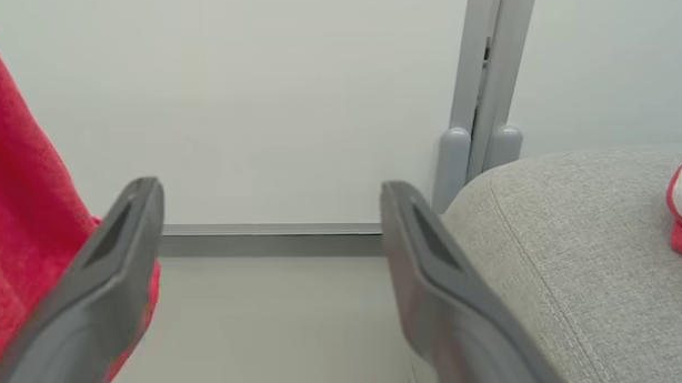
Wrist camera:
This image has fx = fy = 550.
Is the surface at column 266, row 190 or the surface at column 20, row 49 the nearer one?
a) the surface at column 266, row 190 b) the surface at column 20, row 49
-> b
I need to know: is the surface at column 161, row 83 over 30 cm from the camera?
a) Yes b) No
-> a
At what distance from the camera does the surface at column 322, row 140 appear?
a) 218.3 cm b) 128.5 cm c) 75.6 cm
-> c
